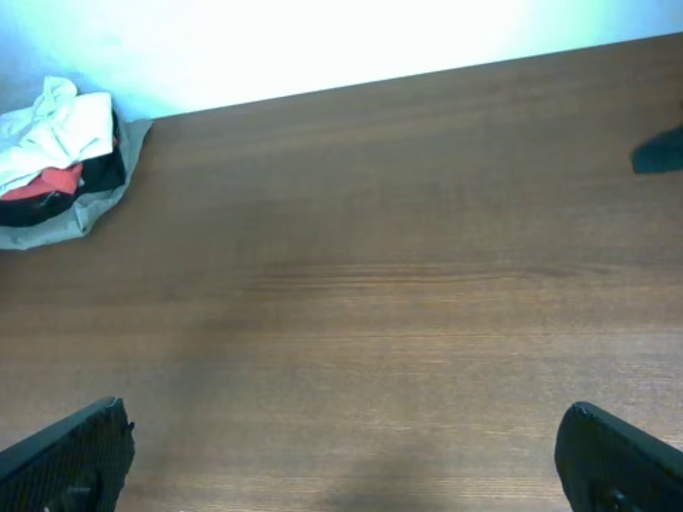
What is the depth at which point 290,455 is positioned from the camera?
1.670 ft

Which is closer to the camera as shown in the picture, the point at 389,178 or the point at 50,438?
the point at 50,438

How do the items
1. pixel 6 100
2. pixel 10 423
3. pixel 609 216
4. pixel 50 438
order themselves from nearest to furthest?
pixel 50 438 → pixel 609 216 → pixel 10 423 → pixel 6 100

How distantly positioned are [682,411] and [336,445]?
346mm

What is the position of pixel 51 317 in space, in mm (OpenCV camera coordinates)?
(-445, 95, 706)

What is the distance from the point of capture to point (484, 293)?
557 mm

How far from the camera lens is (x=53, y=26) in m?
0.777

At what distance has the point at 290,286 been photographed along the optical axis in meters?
0.630

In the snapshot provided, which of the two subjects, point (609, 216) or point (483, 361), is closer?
point (483, 361)

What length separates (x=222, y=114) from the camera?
0.884 metres

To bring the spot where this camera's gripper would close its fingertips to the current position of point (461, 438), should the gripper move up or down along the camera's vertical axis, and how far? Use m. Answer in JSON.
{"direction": "down", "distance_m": 0.155}

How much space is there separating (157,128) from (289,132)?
0.973 ft

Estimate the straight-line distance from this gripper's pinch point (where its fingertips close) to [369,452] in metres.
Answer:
0.435

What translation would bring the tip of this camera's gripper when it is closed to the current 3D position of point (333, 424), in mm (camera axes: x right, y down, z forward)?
(-9, 154, 421)

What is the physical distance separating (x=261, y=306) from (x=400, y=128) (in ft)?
1.191

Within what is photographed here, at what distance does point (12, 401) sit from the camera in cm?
63.8

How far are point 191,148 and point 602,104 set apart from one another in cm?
68.6

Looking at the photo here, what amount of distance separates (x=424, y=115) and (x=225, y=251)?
1.257 ft

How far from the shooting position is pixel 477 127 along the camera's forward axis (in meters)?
0.708

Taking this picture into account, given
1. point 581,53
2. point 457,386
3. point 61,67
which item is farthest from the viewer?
point 61,67

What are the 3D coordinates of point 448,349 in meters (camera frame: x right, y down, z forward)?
(0.124, 0.107, 0.530)

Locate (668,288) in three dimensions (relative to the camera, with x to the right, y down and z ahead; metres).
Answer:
(0.364, 0.036, 0.508)

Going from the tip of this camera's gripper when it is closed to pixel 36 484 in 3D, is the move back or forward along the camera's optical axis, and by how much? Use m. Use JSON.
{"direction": "back", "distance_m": 0.028}

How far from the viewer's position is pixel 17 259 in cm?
79.8

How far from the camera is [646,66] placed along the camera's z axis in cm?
69.3

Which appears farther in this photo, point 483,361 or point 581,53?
point 581,53

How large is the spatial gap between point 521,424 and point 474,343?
9.7 cm
